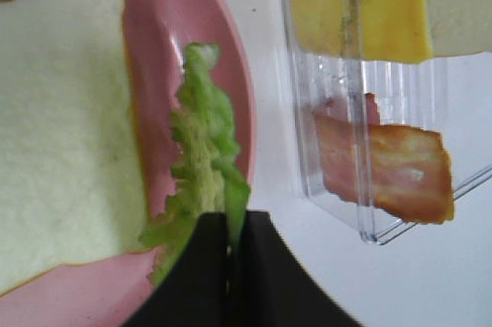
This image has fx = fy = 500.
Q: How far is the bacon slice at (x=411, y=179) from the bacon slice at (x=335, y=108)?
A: My estimate is 0.047 m.
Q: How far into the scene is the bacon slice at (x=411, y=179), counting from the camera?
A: It's roughly 0.219 m from the lens.
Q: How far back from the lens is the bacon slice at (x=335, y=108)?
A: 0.240 m or so.
